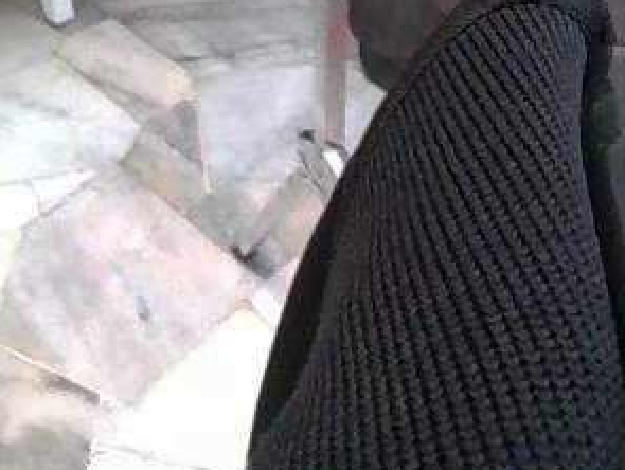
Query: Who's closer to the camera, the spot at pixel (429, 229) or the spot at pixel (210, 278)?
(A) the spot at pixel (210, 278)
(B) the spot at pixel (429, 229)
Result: B
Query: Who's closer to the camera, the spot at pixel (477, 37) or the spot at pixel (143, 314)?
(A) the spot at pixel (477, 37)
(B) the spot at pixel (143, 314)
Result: A
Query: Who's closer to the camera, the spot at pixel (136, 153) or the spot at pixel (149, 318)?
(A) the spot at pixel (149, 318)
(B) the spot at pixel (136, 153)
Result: A
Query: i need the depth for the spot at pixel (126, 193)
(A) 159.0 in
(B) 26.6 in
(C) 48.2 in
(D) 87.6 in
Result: C
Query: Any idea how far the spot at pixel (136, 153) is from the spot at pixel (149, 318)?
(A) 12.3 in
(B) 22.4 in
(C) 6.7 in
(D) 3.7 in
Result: A
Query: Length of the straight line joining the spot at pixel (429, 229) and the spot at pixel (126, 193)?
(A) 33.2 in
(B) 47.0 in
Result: B
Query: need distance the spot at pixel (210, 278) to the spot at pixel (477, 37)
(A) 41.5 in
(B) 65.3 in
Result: A
